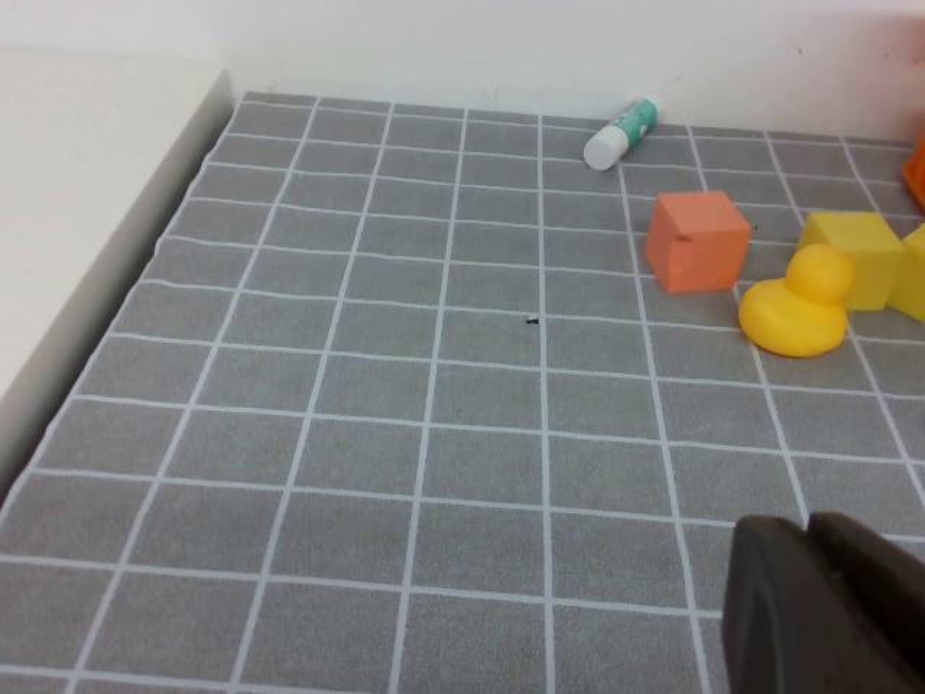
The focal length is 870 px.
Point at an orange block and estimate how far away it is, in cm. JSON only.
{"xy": [698, 232], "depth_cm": 42.1}
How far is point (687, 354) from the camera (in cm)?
40.8
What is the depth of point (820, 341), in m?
0.399
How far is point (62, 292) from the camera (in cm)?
40.8
